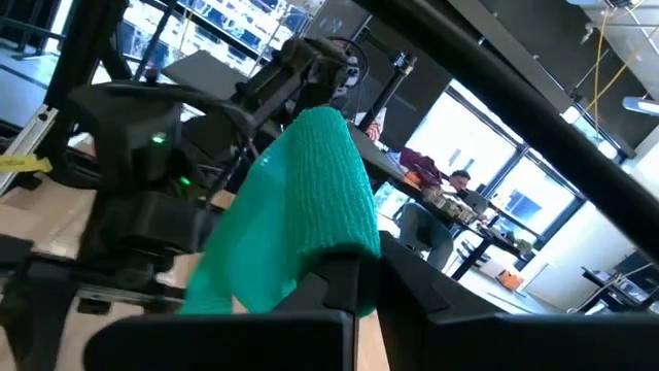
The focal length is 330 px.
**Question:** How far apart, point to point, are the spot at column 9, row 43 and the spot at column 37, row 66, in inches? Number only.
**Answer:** 8.3

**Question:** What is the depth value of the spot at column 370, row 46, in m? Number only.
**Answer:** 1.239

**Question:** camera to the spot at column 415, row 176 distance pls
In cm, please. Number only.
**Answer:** 243.8

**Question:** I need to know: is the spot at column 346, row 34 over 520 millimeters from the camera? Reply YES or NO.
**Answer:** YES.

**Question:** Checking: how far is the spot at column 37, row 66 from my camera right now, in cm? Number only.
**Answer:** 233.0

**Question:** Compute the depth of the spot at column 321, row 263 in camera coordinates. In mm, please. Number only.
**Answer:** 81

